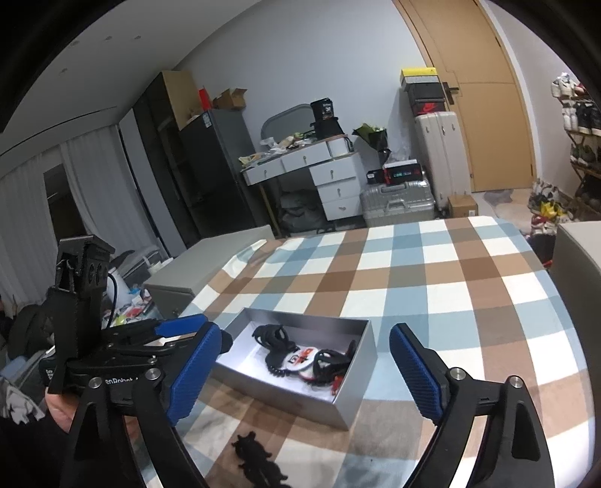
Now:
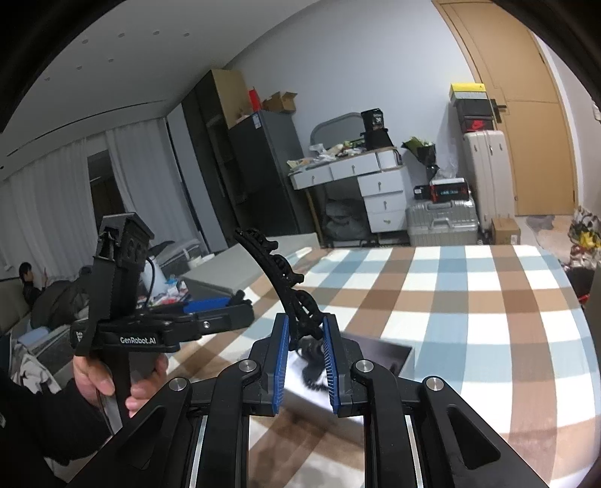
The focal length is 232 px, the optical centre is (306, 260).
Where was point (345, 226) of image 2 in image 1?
[301, 216]
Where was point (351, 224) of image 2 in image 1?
[307, 214]
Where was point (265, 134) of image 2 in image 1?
[215, 133]
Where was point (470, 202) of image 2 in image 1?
[425, 182]
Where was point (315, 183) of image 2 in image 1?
[267, 177]
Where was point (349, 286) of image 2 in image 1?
[305, 272]
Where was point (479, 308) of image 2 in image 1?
[438, 278]
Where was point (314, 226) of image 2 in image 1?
[270, 219]
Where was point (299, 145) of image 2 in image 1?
[250, 141]
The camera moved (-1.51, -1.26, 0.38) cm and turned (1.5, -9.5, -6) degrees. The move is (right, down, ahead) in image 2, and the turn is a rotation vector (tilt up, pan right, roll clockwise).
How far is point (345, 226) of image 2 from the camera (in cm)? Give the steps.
Match in image 1: (301, 216)
Lens distortion: small
With the camera's turn undone = (301, 216) rotated by (-1.5, 9.5, 6) degrees = (344, 224)
Shift in y = 224 − 226 = -2 px, too small to triangulate
Depth by eye ≈ 201.8 cm
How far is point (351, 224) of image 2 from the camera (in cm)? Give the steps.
Match in image 1: (307, 214)
Lens distortion: small
With the camera's turn undone = (307, 214) rotated by (-1.5, 9.5, 6) degrees = (350, 222)
Shift in y = 222 − 224 = -2 px, too small to triangulate
Depth by eye ≈ 199.9 cm
